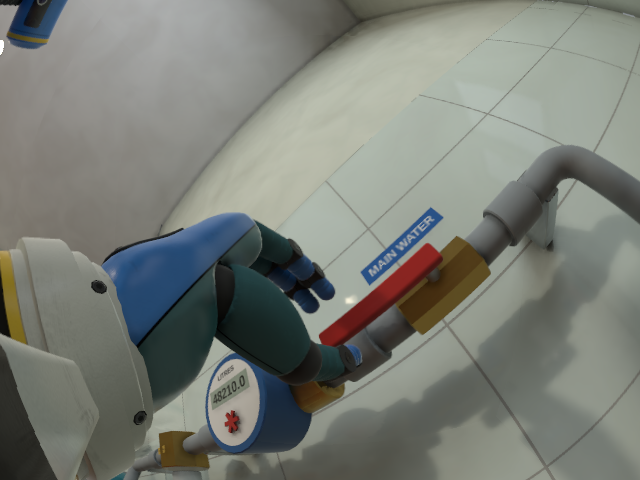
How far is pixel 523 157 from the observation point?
0.275 m

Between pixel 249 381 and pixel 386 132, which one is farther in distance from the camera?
pixel 386 132

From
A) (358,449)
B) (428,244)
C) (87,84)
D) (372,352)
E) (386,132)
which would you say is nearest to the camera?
(428,244)

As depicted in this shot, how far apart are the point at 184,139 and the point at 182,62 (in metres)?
0.535

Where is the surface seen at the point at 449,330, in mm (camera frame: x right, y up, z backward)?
(143, -100, -251)

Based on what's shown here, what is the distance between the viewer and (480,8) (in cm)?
54.3

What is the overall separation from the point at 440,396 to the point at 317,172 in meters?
0.519

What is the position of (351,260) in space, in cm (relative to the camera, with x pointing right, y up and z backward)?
(4.9, -3.2, -39.9)

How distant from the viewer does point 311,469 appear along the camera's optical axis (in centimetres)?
24.8

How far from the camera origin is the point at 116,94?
3.766ft

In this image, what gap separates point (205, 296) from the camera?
68mm

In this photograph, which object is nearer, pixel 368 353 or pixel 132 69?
pixel 368 353

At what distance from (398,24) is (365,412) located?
141.0 cm

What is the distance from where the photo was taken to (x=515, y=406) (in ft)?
0.531

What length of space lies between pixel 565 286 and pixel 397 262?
22.0 cm

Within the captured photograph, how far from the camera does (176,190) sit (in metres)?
1.699

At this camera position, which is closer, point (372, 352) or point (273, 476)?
point (372, 352)

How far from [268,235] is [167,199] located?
1.942 m

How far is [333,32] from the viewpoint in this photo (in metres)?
1.400

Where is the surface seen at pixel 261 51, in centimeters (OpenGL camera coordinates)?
(-38.0, 122.3, -135.4)

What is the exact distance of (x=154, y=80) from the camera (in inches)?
47.75

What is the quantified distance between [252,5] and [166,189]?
141.9cm

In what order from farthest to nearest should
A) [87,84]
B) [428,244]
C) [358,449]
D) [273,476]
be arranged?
[87,84]
[273,476]
[358,449]
[428,244]
